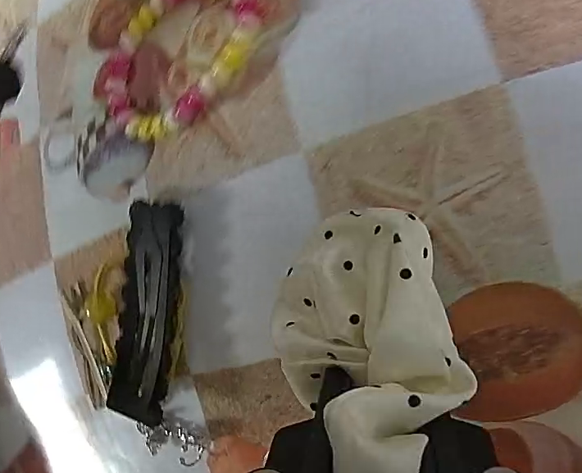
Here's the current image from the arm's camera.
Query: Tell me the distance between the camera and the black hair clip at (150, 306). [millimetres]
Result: Approximately 179 mm
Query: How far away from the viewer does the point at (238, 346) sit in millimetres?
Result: Approximately 174 mm
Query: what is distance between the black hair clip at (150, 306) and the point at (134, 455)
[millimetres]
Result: Approximately 73 mm
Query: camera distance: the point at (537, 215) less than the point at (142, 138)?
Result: Yes
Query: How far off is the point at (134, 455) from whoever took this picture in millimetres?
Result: Approximately 199 mm
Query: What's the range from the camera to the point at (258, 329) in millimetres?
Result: Approximately 170 mm
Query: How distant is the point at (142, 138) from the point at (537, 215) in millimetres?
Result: Approximately 142 mm
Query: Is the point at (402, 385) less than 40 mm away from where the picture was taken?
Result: No
